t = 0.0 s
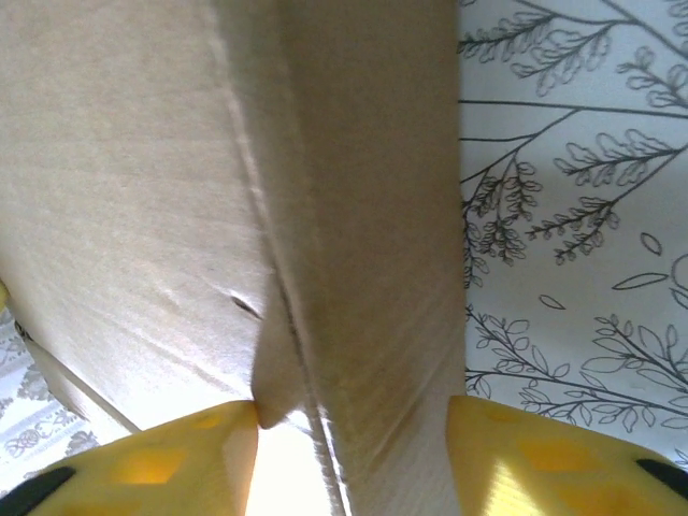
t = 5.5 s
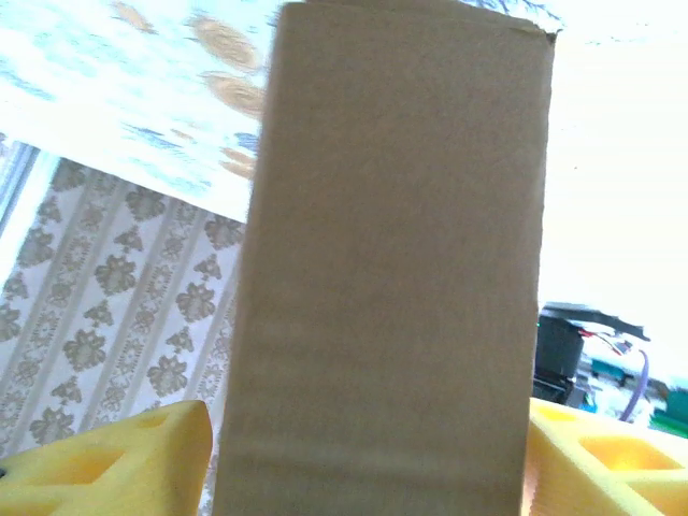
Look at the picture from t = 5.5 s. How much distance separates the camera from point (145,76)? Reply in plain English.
From the lens, point (145,76) is about 0.205 meters away.
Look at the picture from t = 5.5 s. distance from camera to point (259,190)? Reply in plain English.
Point (259,190) lies at roughly 0.066 meters from the camera.
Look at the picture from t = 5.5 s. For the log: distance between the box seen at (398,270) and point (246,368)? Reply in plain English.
A string stretched from the box seen at (398,270) to point (246,368) would measure 0.028 meters.
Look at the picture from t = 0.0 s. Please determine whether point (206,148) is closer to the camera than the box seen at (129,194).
yes
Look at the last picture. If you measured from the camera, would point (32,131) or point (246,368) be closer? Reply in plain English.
The nearer to the camera, of point (32,131) and point (246,368), is point (246,368).
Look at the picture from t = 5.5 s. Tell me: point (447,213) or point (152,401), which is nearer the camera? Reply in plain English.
Looking at point (447,213) and point (152,401), the camera sits closer to point (447,213).
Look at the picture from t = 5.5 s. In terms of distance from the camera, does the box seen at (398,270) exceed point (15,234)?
no
